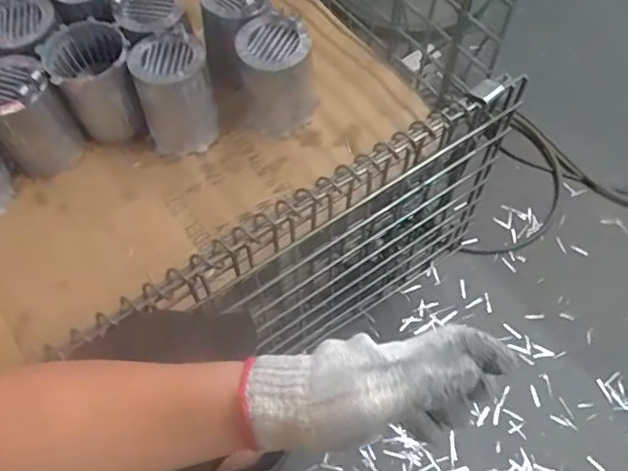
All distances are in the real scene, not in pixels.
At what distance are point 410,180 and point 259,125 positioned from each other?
0.680 ft

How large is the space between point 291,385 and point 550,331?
0.823 metres

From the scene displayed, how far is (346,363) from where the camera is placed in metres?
0.348

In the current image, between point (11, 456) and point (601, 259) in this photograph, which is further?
point (601, 259)

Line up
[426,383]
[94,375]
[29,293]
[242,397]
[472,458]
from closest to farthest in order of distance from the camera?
1. [426,383]
2. [242,397]
3. [94,375]
4. [29,293]
5. [472,458]

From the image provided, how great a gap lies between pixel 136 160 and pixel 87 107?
80mm

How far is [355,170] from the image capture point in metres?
0.587

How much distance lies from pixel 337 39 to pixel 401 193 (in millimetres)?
289

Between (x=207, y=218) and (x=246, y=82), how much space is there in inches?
6.64

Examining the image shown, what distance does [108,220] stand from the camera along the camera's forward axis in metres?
0.683

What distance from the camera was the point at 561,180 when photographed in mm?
1143

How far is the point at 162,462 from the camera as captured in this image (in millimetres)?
393

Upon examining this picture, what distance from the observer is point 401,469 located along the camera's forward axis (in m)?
0.927

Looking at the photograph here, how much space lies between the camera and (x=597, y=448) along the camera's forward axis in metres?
0.946

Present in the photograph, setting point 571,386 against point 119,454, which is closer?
point 119,454

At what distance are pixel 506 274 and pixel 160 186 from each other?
684 mm

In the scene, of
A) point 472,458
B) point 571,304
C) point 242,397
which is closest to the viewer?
point 242,397

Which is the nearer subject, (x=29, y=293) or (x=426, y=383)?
(x=426, y=383)

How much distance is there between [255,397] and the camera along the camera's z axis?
0.354 metres

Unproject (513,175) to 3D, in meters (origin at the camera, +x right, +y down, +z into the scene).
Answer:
(0.398, -0.120, 1.158)

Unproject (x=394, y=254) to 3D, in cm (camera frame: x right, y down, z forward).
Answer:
(11.3, 2.7, 81.7)

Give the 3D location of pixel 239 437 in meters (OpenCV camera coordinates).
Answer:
(-0.049, 0.134, 0.384)

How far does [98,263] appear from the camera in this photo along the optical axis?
672 mm
